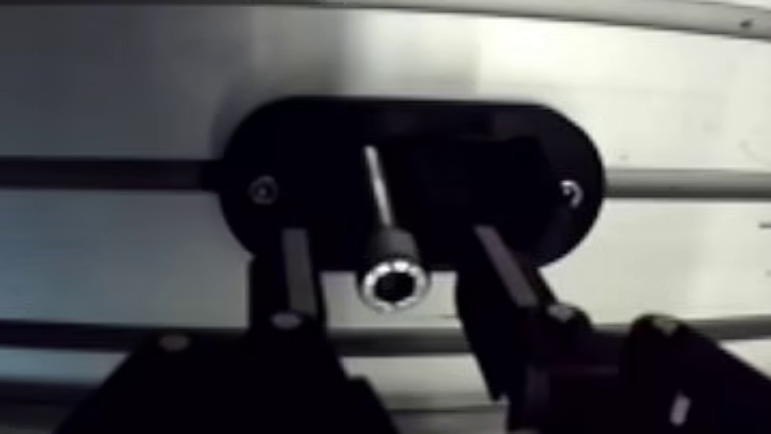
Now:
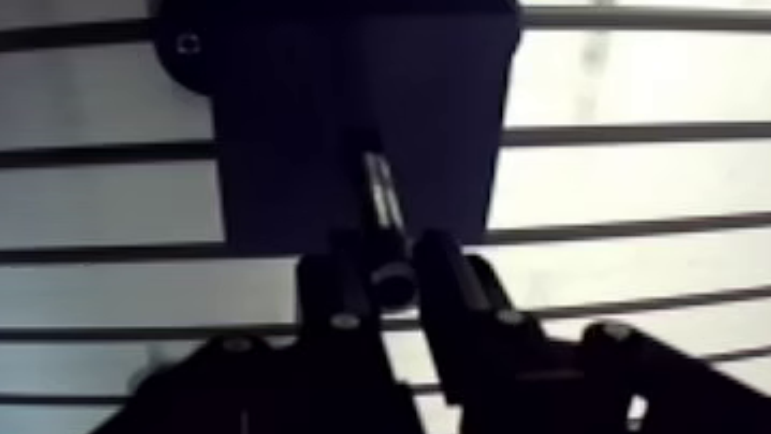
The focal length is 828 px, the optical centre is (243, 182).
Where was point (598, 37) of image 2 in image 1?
out of view
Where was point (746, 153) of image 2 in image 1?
out of view
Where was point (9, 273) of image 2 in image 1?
out of view
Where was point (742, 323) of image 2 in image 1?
out of view
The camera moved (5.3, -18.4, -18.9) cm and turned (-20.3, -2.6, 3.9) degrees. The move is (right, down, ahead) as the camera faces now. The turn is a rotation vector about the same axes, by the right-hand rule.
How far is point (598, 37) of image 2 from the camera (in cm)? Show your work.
Match in image 1: out of view, so can't triangulate
Depth by eye ≈ 26.4 cm
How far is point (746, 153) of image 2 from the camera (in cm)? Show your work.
Match in image 1: out of view, so can't triangulate
Depth by eye ≈ 29.4 cm
